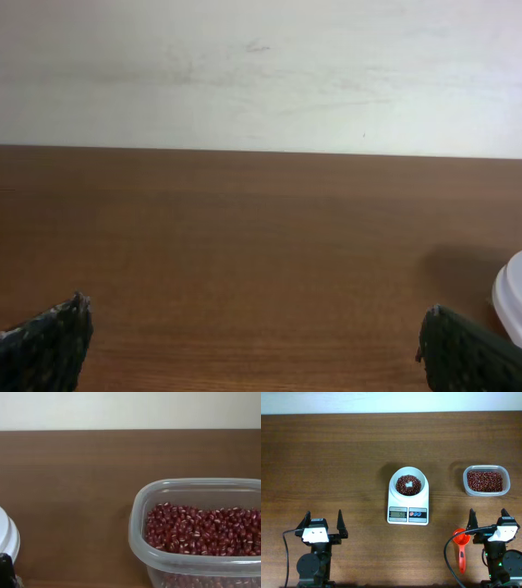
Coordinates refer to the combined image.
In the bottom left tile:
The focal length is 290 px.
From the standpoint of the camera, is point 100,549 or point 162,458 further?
point 162,458

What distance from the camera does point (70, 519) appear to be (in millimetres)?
391

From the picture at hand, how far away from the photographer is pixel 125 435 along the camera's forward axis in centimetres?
59.6

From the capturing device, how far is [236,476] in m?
0.447

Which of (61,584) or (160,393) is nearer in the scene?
(61,584)

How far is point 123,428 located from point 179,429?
119mm

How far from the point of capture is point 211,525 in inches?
11.76

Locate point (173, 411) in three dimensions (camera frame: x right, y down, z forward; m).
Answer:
(0.090, -0.163, 0.590)

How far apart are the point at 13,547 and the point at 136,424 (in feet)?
1.237

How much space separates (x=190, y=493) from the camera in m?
0.312

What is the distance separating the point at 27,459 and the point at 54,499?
14.6 cm

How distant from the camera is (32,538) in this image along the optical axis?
1.207 feet

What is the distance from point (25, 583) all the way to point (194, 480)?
0.660ft

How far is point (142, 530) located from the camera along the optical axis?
0.267 metres

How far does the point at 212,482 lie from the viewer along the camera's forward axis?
12.14 inches

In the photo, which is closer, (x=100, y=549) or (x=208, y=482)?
(x=208, y=482)

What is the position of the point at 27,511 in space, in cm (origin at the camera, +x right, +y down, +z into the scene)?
(-13.7, 2.8, 41.2)
